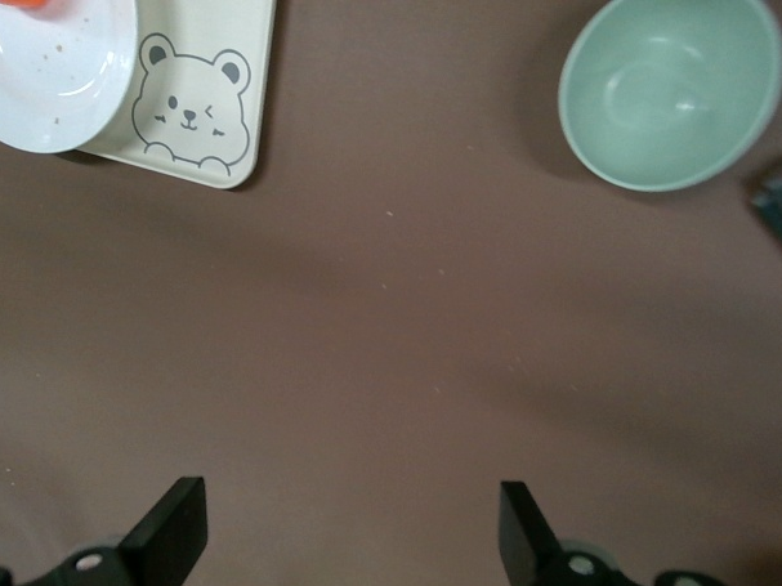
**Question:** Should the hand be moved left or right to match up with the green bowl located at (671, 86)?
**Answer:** right

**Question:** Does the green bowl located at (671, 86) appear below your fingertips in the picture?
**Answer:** no

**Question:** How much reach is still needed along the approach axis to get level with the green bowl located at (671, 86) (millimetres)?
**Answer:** 191mm

